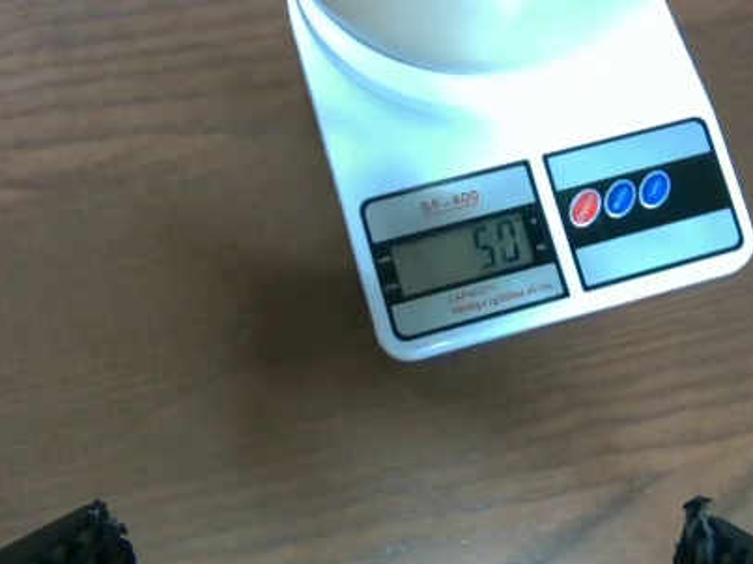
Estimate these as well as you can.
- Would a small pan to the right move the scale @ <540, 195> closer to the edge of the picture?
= no
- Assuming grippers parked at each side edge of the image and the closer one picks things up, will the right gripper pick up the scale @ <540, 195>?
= yes
